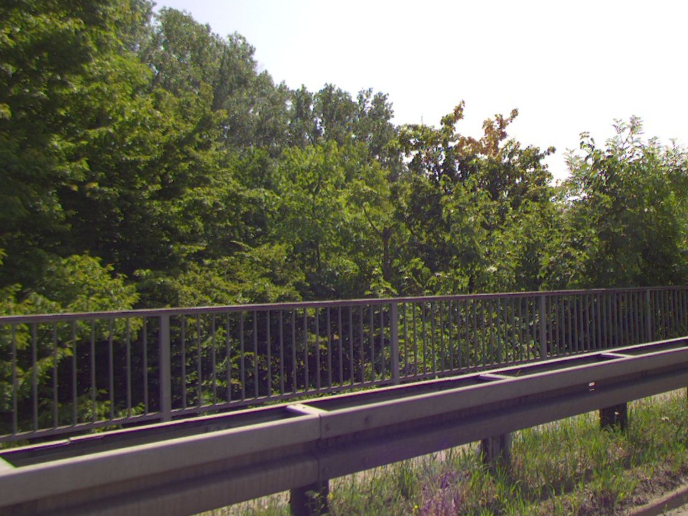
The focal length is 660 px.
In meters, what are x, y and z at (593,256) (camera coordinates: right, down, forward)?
(3.87, -0.02, 9.88)

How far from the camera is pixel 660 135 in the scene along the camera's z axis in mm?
10794

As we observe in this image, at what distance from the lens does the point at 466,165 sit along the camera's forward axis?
15659 millimetres

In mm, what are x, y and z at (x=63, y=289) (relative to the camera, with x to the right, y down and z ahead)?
(-3376, 368, 8466)

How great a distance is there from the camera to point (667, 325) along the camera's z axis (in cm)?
1082

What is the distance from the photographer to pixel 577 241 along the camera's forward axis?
10.9 m

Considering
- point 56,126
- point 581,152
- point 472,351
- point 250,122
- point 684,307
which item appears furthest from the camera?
point 250,122

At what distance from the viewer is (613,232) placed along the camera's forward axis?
1003 cm

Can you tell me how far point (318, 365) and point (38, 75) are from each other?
27.1 ft

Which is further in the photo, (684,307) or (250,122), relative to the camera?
(250,122)

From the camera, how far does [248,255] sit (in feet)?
49.2

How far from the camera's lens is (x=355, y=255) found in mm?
15854

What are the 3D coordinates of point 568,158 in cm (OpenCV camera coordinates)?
(401, -171, 1144)

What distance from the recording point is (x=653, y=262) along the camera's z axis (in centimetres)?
1121

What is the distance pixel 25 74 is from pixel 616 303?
8.82 meters

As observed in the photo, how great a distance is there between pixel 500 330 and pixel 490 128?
5593 mm

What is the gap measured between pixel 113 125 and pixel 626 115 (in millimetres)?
8216

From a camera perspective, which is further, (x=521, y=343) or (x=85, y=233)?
(x=85, y=233)

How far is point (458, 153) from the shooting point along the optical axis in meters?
15.8

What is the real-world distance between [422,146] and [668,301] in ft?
21.3

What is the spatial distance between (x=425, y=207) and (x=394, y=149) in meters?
2.02

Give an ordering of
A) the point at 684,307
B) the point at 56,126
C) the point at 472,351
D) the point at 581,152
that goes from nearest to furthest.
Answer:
the point at 472,351
the point at 56,126
the point at 684,307
the point at 581,152

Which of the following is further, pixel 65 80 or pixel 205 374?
pixel 205 374
